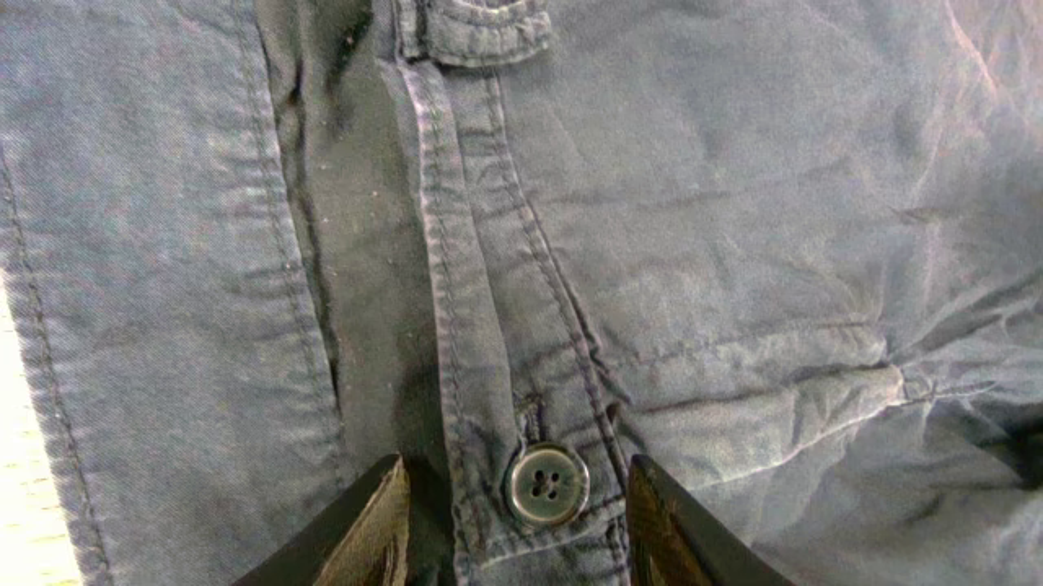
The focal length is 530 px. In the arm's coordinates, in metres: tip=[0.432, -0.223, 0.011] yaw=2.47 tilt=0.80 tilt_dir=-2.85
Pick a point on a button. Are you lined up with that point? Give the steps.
Button: at (546, 485)
Going straight down, the gripper lands at: (481, 470)
Gap right in the picture ~ 0.014 m
Gap up in the picture ~ -0.003 m
Picture right, in the arm's axes = (cos(yaw), sin(yaw)) = (cos(2.47), sin(2.47)) = (-0.783, 0.622)
Picture up, in the arm's axes = (-sin(yaw), cos(yaw)) = (-0.622, -0.783)
Move = gap right * picture right + gap up * picture up = 0.014 * (-0.783, 0.622) + (-0.003) * (-0.622, -0.783) = (-0.009, 0.011) m
New position = tip + move = (0.432, -0.223) + (-0.009, 0.011) = (0.423, -0.212) m
Distance to move = sqrt((-0.009)**2 + 0.011**2) = 0.014 m
Lined up (within 0.02 m)? 0.014 < 0.02, so yes
